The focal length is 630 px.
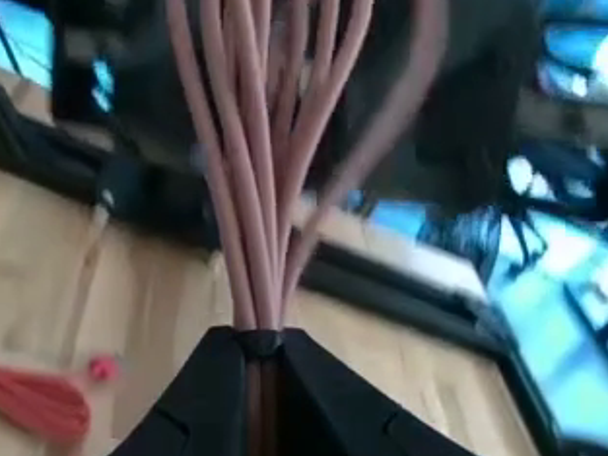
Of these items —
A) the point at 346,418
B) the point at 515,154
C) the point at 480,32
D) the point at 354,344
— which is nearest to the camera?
the point at 346,418

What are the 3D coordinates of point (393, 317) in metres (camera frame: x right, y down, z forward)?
(0.082, 0.085, 0.612)

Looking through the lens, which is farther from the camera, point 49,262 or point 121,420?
point 49,262

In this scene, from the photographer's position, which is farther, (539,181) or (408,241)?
(408,241)

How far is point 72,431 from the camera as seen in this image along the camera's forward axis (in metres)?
0.328

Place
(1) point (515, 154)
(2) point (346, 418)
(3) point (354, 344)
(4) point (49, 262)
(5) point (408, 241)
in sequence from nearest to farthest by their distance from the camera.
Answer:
(2) point (346, 418)
(1) point (515, 154)
(4) point (49, 262)
(3) point (354, 344)
(5) point (408, 241)

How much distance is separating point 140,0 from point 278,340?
137 mm

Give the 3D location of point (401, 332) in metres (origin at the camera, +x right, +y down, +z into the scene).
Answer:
(0.089, 0.099, 0.610)

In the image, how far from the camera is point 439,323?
2.074 ft

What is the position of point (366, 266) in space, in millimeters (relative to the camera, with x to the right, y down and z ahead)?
(59, 39, 644)

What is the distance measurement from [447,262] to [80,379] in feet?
1.673

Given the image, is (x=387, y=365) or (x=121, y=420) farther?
(x=387, y=365)

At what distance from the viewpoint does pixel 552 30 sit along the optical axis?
0.585ft

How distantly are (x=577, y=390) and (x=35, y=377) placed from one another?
274.9cm

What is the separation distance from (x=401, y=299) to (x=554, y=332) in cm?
266.5

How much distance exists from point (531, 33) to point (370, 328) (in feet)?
1.440

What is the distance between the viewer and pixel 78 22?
0.202m

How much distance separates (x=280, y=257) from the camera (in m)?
0.106

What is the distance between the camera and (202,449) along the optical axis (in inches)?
2.51

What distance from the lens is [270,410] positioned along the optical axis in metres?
0.093

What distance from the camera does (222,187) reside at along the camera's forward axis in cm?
10.4

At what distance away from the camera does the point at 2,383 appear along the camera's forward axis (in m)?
0.319

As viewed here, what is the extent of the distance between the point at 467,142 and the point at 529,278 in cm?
345.3
